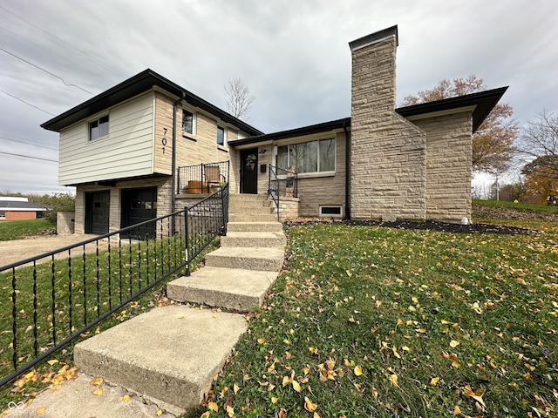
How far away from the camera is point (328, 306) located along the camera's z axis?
2527mm

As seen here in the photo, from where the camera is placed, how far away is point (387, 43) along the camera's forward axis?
7.01 meters

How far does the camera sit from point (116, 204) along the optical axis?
34.7 ft

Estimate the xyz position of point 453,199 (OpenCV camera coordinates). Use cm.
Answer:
(540, -28, 685)

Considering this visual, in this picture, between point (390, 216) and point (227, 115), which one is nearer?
point (390, 216)

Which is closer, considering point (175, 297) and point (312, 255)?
point (175, 297)

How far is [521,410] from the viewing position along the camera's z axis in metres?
1.42

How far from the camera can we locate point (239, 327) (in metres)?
2.25

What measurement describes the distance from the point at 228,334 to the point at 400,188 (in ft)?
22.0

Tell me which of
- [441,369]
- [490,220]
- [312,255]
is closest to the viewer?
[441,369]

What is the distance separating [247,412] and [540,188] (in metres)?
29.5

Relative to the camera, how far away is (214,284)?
114 inches

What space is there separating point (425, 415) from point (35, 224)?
21058 mm

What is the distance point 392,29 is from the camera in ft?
22.7

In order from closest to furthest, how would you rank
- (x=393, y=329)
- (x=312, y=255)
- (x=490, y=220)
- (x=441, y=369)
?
1. (x=441, y=369)
2. (x=393, y=329)
3. (x=312, y=255)
4. (x=490, y=220)

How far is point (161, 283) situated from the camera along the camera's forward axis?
11.0ft

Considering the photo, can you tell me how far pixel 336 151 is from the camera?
28.5ft

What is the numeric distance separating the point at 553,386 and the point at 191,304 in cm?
330

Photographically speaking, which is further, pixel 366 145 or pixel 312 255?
pixel 366 145

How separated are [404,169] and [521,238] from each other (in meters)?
3.12

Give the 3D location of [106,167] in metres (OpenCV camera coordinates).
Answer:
(-7.35, -1.77, 9.45)

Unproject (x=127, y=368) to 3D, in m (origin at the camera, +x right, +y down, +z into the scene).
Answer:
(-1.19, 1.26, 1.75)

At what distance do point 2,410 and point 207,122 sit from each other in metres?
10.3
